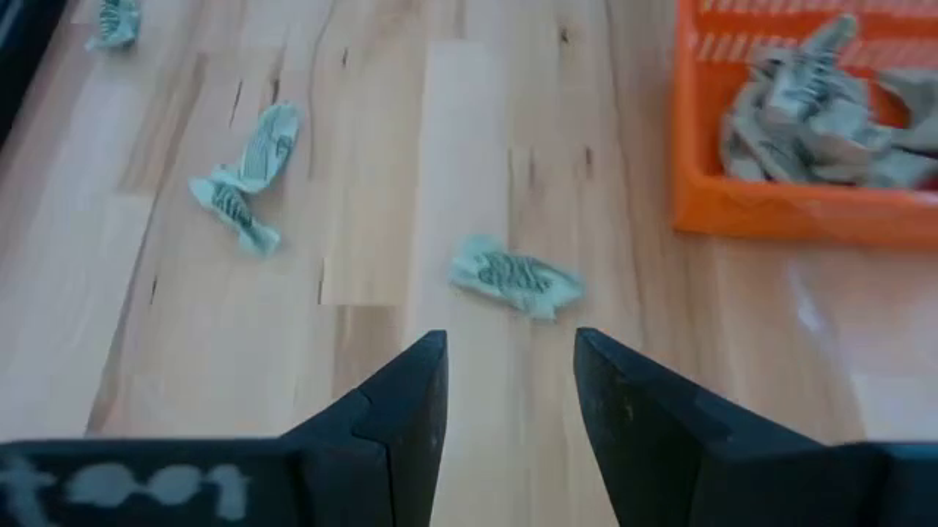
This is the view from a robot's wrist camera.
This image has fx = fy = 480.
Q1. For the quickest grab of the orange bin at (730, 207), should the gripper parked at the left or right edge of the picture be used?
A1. right

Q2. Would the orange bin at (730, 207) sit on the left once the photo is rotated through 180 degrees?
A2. yes

